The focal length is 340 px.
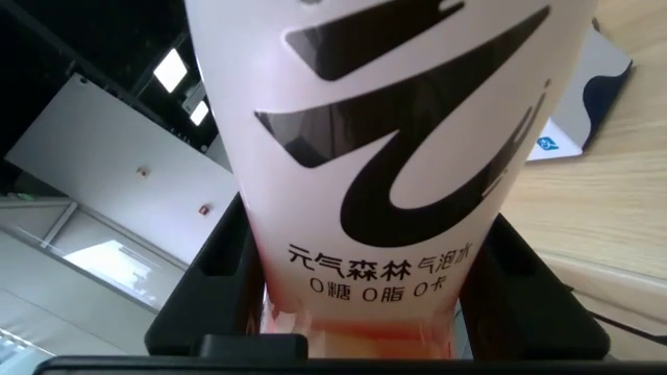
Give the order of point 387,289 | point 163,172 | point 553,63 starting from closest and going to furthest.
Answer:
point 553,63
point 387,289
point 163,172

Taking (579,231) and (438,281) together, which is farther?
(579,231)

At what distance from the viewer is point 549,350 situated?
63 millimetres

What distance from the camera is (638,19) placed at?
357mm

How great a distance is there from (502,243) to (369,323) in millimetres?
41

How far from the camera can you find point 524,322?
0.221 ft

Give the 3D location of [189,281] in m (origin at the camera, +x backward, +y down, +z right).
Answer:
(-0.078, 0.022, -0.033)

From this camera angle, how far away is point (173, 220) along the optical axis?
3059 millimetres

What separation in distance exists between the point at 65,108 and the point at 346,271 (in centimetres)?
368.7

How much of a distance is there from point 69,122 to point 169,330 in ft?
11.916

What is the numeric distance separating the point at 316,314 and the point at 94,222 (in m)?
3.487

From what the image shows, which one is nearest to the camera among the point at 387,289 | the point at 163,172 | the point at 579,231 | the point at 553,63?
the point at 553,63

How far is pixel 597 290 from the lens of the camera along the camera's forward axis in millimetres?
299

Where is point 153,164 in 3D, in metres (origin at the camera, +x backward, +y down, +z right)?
(-3.038, -0.218, -1.599)

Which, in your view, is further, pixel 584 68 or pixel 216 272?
pixel 584 68

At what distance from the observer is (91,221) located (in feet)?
9.487

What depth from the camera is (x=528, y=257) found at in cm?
8.3

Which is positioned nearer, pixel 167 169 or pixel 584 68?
pixel 584 68

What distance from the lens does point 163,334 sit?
0.067 m

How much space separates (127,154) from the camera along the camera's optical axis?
117.63 inches

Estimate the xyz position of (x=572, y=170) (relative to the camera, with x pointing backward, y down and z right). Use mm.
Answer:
(-325, -17, 232)

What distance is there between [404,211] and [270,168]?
26mm

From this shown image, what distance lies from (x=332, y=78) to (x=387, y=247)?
35 mm
